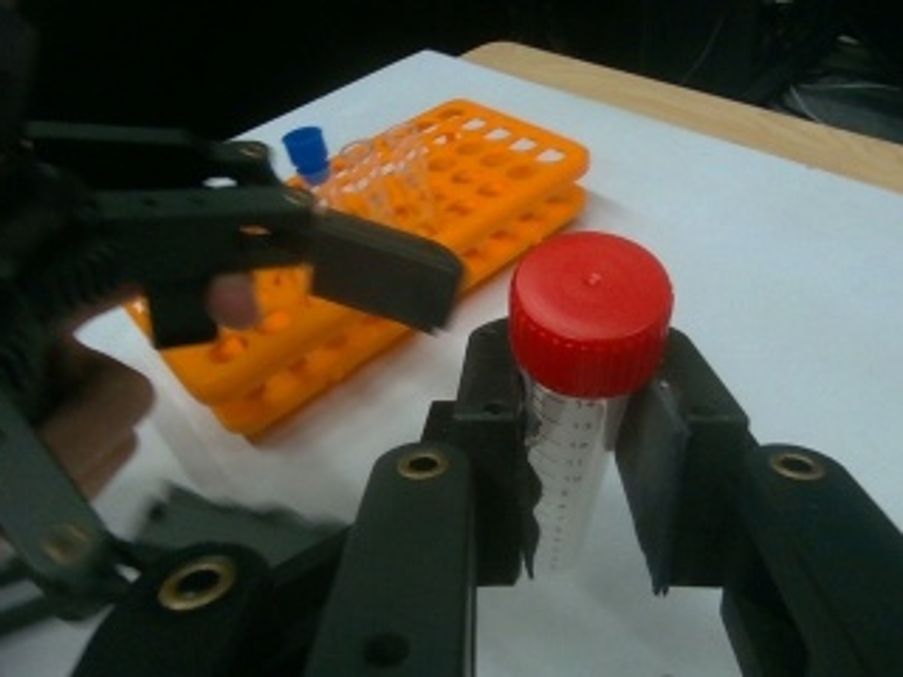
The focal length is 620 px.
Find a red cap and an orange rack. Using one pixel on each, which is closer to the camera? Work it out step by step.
Red cap: at (591, 289), depth ≈ 7.5 cm
Orange rack: at (495, 173), depth ≈ 34.2 cm
Depths: 7.5 < 34.2
Closer: red cap
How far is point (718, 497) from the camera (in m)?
0.08
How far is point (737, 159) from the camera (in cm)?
41.4
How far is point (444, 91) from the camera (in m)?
0.54
